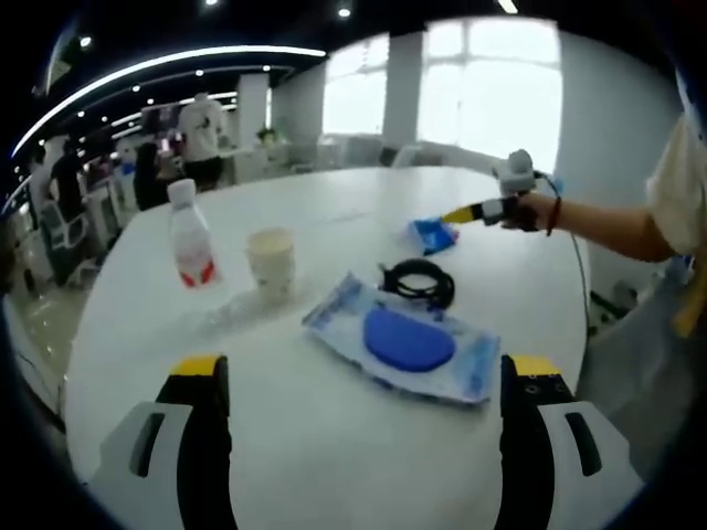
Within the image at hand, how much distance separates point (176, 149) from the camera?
184.0 centimetres

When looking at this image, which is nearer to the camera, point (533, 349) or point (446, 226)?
point (533, 349)

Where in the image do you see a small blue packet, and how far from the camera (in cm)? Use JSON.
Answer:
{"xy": [433, 234], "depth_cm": 47.4}

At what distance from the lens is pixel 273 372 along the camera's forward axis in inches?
8.05

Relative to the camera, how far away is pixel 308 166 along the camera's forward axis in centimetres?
246.1

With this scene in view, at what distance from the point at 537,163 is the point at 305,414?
2.504 metres

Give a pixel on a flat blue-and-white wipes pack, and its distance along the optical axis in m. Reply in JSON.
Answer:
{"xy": [403, 345], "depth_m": 0.234}

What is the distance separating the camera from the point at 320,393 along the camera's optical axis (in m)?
0.191

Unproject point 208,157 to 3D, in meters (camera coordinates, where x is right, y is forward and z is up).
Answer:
(-1.617, 1.891, 1.067)

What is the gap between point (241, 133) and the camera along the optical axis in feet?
13.927

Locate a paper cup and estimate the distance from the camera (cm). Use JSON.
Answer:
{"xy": [271, 260], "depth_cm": 25.8}

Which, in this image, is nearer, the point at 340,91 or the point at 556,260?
the point at 556,260

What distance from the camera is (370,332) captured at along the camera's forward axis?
249mm

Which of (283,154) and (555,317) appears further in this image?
(283,154)

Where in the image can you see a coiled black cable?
(420, 283)

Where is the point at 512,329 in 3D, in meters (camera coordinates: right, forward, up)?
(0.207, 0.267, -0.097)

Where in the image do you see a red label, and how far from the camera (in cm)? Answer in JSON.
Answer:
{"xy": [204, 273], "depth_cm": 21.3}

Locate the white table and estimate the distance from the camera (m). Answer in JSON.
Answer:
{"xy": [331, 453], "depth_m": 0.140}

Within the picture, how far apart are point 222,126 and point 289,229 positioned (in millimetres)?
2378

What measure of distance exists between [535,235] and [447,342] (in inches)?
23.34

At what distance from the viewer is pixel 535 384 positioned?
0.207ft

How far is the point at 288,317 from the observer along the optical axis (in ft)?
0.903

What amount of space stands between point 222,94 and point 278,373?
260.04 inches
